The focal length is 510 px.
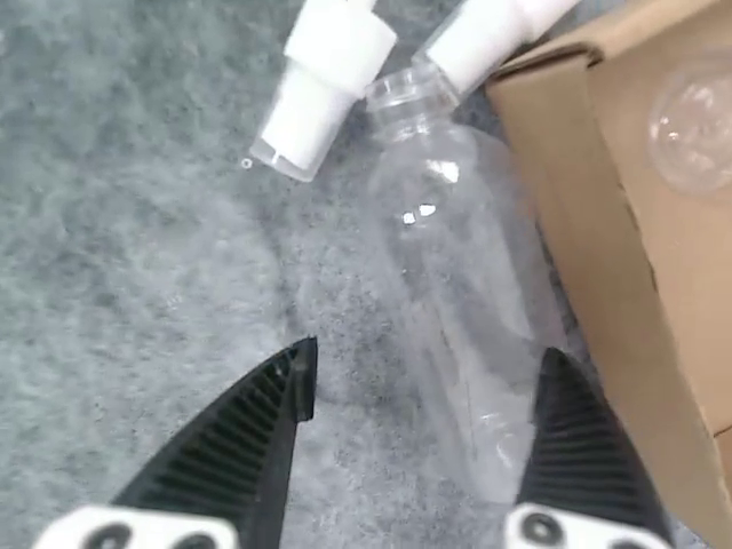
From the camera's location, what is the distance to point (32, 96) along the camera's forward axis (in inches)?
4.88

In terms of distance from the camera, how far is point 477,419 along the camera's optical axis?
0.16m

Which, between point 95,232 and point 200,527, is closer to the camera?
point 200,527

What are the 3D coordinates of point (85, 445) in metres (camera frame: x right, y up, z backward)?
(-0.082, -0.048, -0.146)

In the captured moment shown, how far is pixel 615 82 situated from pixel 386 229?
0.259 ft

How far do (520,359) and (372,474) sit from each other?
0.190 feet

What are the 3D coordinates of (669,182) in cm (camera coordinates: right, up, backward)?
(9.0, 2.9, -15.9)

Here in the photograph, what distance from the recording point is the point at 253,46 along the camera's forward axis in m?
0.13

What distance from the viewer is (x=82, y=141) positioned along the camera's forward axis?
0.13 meters

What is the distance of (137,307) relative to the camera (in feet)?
0.46

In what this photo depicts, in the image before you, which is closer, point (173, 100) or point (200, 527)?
point (200, 527)

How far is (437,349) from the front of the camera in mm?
152

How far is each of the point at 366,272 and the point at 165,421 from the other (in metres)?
0.07

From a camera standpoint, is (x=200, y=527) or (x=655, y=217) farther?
(x=655, y=217)

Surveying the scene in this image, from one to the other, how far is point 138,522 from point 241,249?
0.08 m

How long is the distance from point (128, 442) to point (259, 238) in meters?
0.07

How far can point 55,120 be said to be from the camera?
12.6 centimetres

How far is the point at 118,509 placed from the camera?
7.8 cm

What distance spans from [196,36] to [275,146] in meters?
0.03

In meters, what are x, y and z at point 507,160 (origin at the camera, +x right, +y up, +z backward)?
(0.036, 0.032, -0.142)

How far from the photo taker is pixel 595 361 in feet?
0.52
